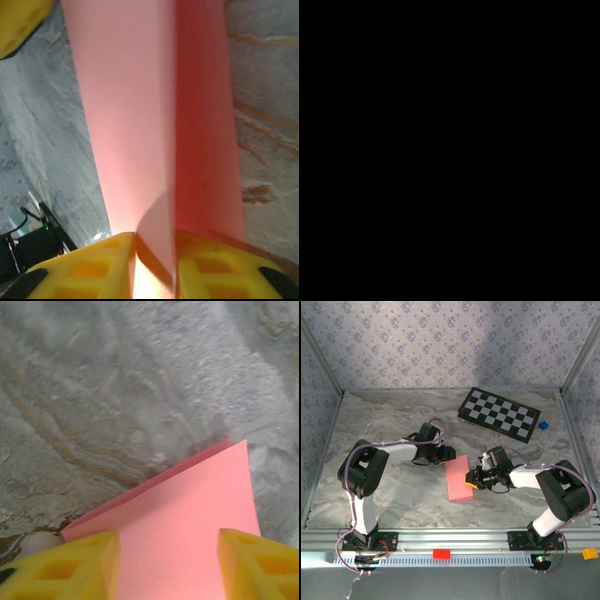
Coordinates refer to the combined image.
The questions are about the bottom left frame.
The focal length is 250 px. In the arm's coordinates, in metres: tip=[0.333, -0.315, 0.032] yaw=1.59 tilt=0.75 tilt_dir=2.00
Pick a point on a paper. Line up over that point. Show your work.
Paper: at (179, 506)
Going straight down, the gripper lands at: (141, 526)
Offset right in the image ≈ 0.022 m
Offset up in the image ≈ 0.004 m
Image right, in the arm's axes = (cos(yaw), sin(yaw)) = (cos(1.59), sin(1.59)) = (-0.019, 1.000)
Image up, in the arm's axes = (-sin(yaw), cos(yaw)) = (-1.000, -0.019)
Move = offset right × image right + offset up × image up = 0.022 × (-0.019, 1.000) + 0.004 × (-1.000, -0.019) = (-0.004, 0.022) m
Target = tip + move = (0.333, -0.315) + (-0.004, 0.022) = (0.329, -0.293) m
Distance to move = √((-0.004)² + 0.022²) = 0.022 m
Already lined up (within 0.02 m)? 0.022 ≥ 0.02, so no
